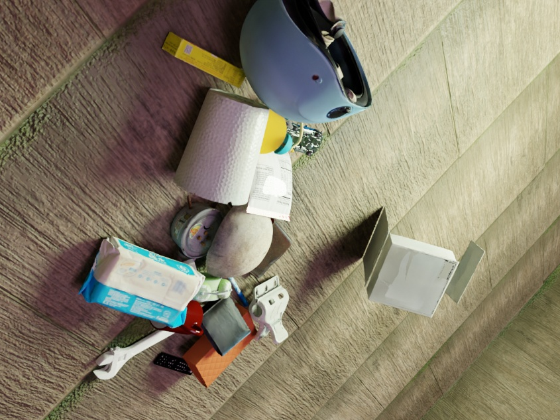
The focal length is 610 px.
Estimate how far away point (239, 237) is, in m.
1.137
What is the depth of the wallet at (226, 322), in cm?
130.8
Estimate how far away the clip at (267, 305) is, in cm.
139.0
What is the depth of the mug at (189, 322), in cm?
119.9
